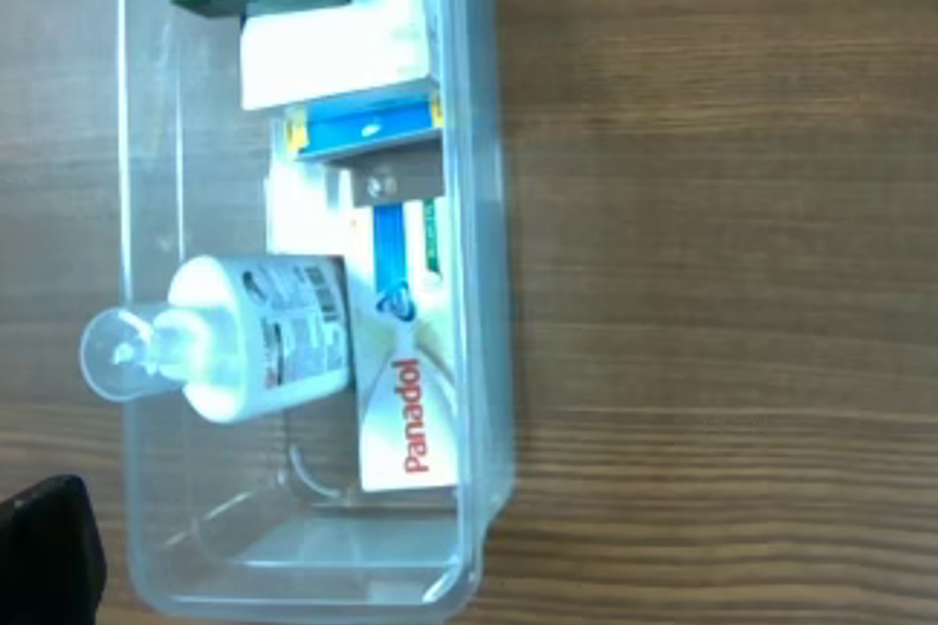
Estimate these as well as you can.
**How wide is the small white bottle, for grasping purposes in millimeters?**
58

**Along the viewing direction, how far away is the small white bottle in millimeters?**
336

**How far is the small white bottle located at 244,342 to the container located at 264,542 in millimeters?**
105

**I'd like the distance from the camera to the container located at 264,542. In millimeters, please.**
387

